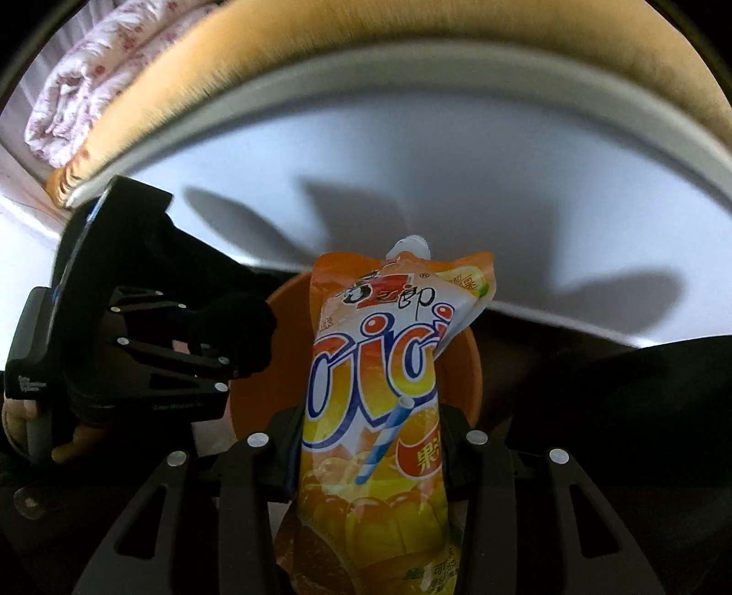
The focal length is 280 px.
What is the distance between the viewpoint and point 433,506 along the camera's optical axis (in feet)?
0.207

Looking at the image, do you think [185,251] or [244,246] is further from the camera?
[244,246]

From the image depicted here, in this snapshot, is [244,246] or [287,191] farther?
[244,246]

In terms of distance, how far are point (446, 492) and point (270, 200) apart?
13.15 inches

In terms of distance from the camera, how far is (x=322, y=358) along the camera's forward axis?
0.308 feet

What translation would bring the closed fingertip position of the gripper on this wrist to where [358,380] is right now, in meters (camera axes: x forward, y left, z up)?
(-0.044, 0.004, 0.017)

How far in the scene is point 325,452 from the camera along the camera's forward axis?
7.4cm

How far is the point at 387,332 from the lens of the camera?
95mm

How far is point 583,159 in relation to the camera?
11.8cm

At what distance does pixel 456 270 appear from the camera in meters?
0.119

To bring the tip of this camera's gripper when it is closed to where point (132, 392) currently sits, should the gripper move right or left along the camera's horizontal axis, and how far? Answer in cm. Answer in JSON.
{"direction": "left", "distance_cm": 9.8}

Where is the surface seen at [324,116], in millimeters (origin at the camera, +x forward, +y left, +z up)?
(163, 32, 145)

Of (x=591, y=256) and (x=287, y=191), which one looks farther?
(x=287, y=191)

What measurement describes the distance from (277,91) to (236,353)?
0.168 meters

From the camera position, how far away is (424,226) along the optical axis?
271 millimetres

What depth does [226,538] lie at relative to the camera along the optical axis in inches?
1.62

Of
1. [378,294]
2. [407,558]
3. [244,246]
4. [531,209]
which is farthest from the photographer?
[244,246]

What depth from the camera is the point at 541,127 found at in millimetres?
114

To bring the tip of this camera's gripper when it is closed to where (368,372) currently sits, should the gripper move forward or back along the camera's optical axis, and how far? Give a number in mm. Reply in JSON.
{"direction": "back", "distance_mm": 43}

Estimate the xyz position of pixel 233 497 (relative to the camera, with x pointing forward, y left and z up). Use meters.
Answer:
(0.053, 0.033, -0.044)

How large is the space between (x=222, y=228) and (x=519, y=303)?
47.9cm

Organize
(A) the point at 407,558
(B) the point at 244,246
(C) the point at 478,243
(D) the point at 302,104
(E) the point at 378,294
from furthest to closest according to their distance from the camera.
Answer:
(B) the point at 244,246 → (C) the point at 478,243 → (D) the point at 302,104 → (E) the point at 378,294 → (A) the point at 407,558

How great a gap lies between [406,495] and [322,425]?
0.032 meters

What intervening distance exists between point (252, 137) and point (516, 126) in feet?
0.695

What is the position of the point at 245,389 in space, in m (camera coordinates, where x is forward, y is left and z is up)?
(0.273, 0.130, -0.076)

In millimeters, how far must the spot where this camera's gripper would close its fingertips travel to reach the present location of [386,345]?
47

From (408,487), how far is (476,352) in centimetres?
16.4
